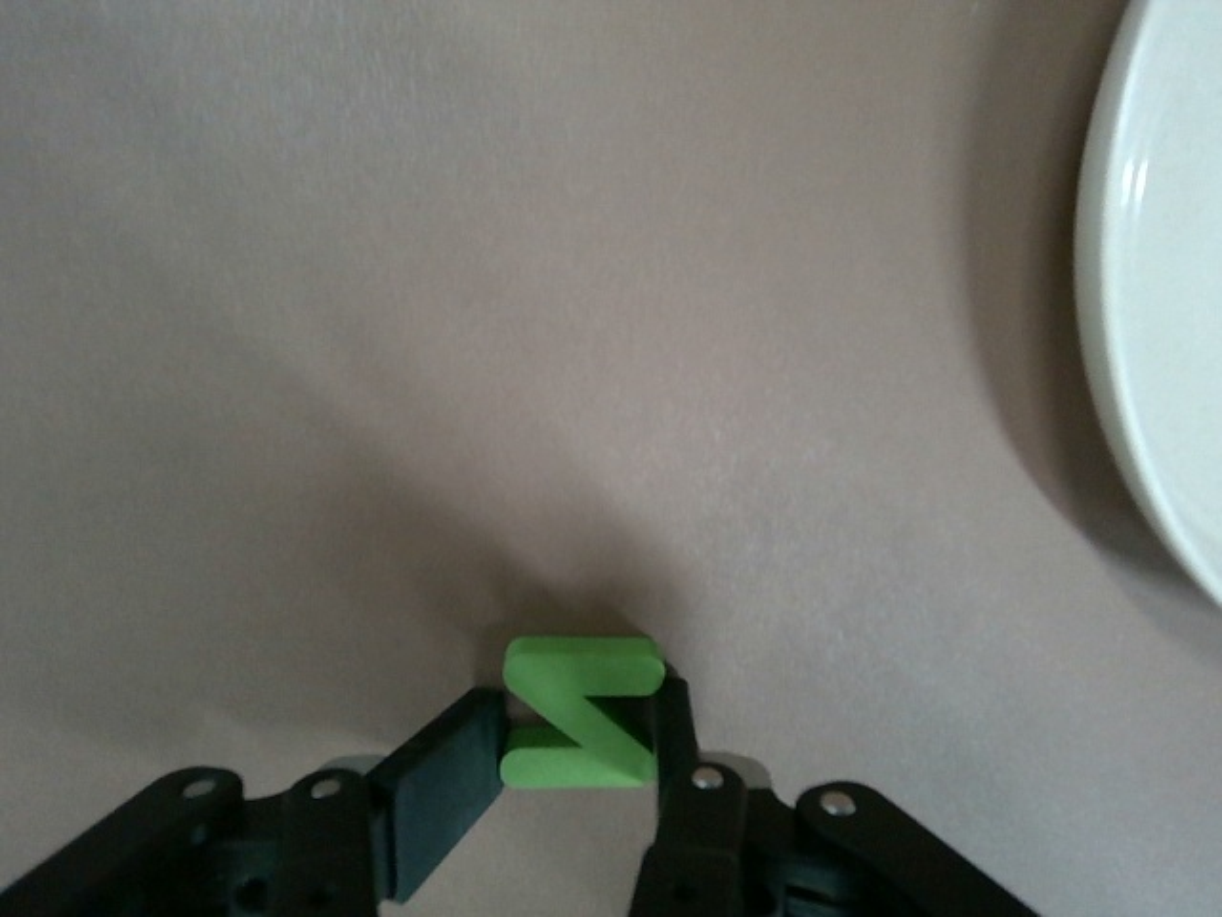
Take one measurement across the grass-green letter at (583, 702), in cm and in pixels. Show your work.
Actual size ≈ 3.1 cm
Endpoints: (583, 637), (583, 786)
Size in the image = 786 - 637 = 149 px
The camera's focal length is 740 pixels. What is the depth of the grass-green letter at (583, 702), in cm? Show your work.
Depth = focal length * actual size / size in the image = 740 * 3.1 / 149 = 15.4 cm
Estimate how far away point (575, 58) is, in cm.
13.1
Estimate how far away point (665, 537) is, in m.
0.150
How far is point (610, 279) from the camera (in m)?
0.139
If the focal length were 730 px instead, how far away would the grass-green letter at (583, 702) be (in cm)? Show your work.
Depth = focal length * actual size / size in the image = 730 * 3.1 / 149 = 15.2 cm
